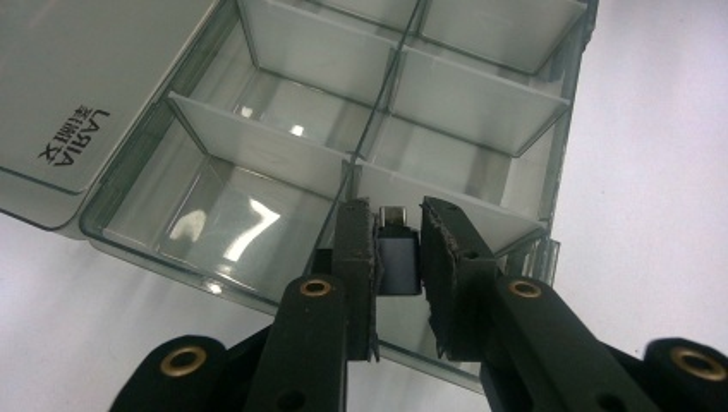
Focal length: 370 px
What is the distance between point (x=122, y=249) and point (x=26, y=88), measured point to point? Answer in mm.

102 mm

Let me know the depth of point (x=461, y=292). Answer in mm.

65 mm

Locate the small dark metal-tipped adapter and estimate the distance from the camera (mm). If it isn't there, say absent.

(x=395, y=258), 91 mm

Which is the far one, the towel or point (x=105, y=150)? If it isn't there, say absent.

absent

